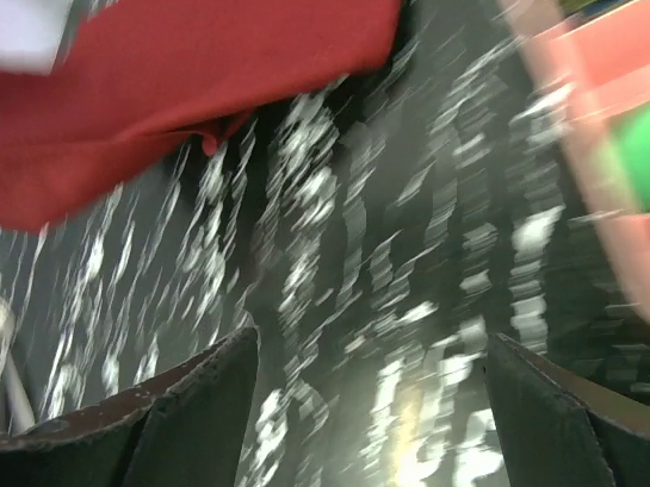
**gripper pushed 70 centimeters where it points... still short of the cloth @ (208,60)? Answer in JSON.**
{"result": false}

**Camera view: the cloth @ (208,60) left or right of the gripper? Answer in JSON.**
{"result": "left"}

